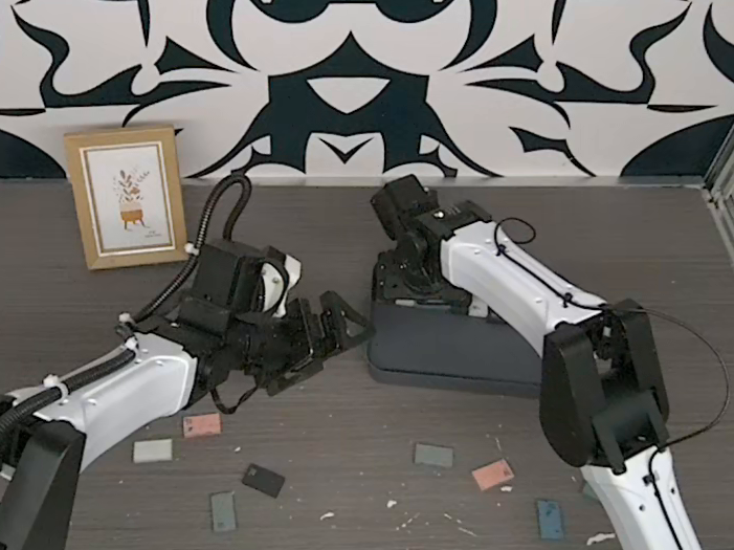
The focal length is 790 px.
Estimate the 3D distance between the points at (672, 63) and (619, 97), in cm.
8.2
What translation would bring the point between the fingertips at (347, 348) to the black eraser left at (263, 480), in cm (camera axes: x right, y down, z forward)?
-9.7, 15.8, 3.3
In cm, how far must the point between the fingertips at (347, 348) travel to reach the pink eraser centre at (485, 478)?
22.6
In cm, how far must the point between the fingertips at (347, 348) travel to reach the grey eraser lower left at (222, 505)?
22.8
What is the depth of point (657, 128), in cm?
119.9
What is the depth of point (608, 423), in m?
0.662
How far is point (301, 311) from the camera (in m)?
0.811
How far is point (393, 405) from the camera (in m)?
0.988
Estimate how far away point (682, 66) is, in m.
1.124
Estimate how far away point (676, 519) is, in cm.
67.2
